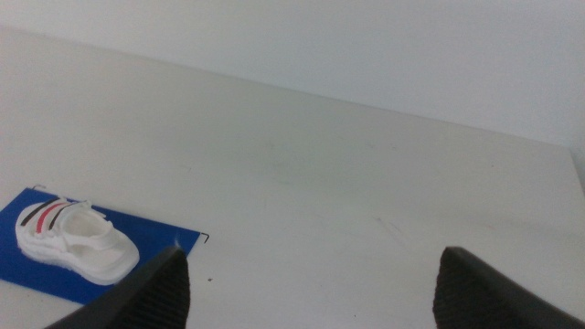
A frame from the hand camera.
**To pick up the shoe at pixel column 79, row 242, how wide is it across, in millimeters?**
57 mm wide.

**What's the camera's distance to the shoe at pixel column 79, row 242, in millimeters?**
Around 352 mm.

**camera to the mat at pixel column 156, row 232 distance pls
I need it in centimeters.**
Estimated at 40.9 cm.

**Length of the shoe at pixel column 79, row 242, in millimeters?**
Approximately 118 mm.

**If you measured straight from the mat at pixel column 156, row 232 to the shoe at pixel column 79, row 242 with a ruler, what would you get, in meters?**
Roughly 0.074 m.

